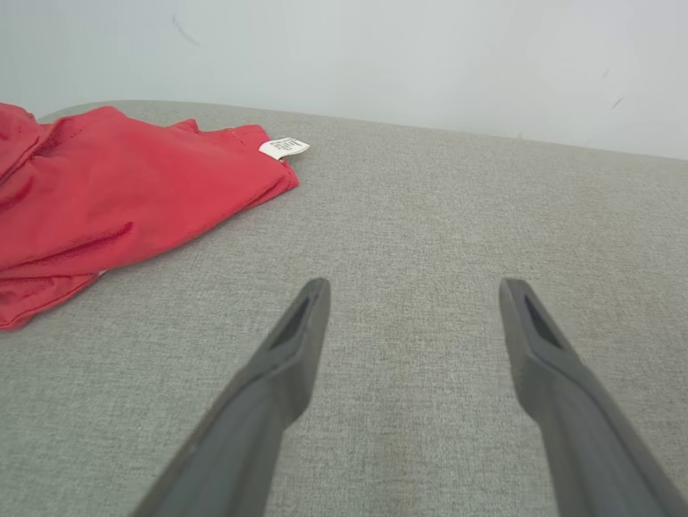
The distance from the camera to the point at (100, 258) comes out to 237 millimeters.
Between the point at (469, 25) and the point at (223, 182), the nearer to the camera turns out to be the point at (223, 182).
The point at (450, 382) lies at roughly 203 millimeters from the camera.
